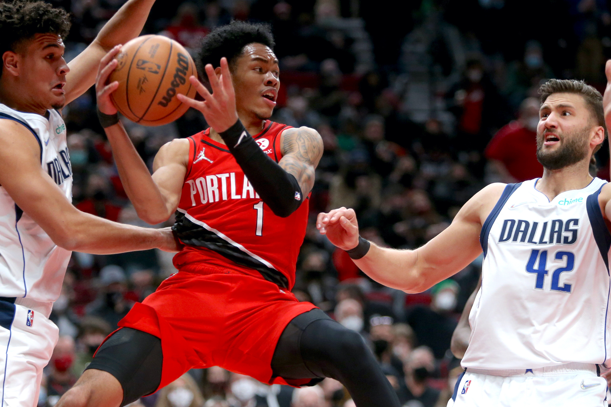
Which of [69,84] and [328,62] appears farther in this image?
[328,62]

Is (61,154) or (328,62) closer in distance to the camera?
(61,154)

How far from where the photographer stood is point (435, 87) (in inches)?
705

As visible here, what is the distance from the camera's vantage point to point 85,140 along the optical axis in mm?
13186

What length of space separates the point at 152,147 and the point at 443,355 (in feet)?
15.8

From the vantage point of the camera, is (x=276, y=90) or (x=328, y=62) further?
(x=328, y=62)

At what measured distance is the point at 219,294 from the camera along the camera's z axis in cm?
452

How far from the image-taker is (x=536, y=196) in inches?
177

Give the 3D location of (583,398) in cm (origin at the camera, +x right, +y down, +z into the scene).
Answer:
(114, 80, 407)

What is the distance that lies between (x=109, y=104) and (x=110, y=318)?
681cm

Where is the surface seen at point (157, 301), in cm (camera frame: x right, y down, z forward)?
(-68, 45, 454)

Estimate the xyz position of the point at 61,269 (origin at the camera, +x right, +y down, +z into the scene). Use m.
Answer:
(-1.09, 0.30, 4.41)

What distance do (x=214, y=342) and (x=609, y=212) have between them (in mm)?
1824

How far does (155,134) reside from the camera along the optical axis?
14172mm

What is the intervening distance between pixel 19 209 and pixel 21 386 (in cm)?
75

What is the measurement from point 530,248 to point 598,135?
0.65 metres

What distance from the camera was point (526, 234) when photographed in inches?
173

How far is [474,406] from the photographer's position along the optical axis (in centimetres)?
425

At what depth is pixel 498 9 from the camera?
17.7 m

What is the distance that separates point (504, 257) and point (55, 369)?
20.6ft

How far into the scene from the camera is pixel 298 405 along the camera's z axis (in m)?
9.68
